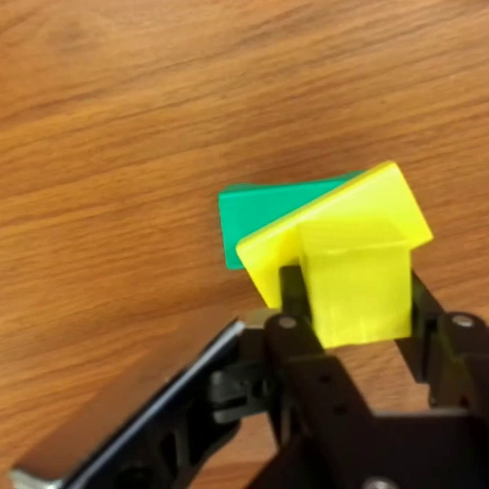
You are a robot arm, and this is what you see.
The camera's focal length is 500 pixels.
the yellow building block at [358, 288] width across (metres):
0.030
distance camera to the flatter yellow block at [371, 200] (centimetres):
16.2
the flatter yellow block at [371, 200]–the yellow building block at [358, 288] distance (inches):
1.3
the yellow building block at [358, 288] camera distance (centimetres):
14.3
